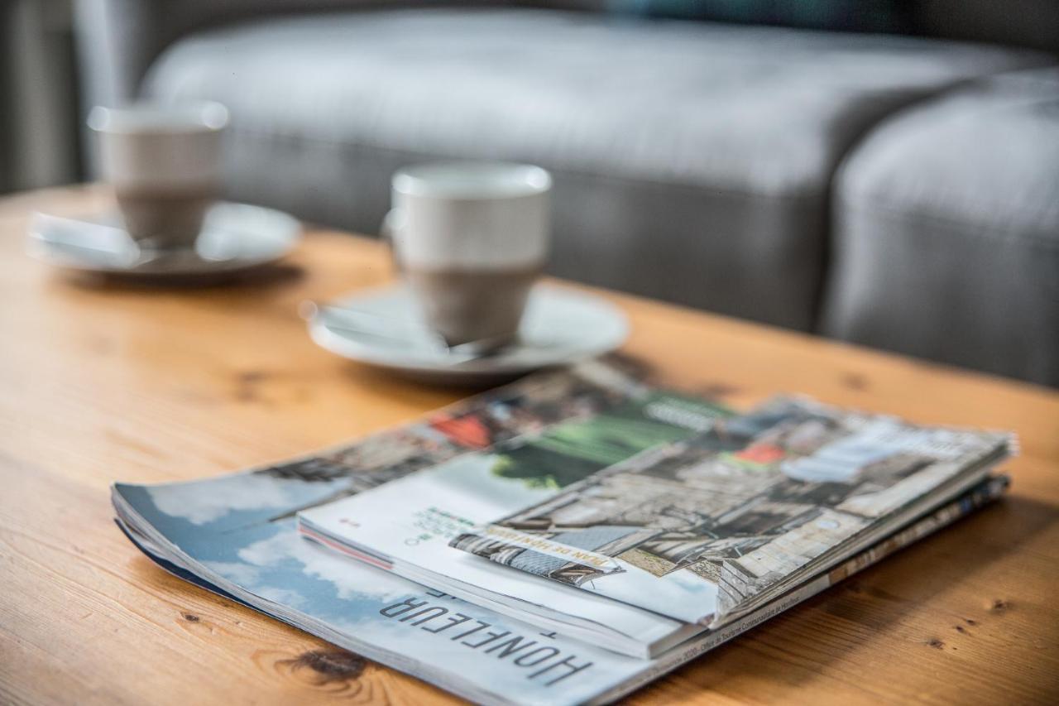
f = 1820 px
1. Guess the length of the saucer located at column 424, row 361.
14.9 cm
2. Give me the width of the coffee cup located at column 470, row 245, please.
7.1 cm
3. The brochure located at column 658, row 506 length?
25.4 cm
4. At what distance from the camera does the coffee cup located at column 470, row 245 appear?
82.5 cm
5. Does the brochure located at column 658, row 506 or the saucer located at column 424, row 361 sit farther from the camera?
the saucer
6. Before I go further, how long is the magazine located at column 404, row 611?
29.4 cm
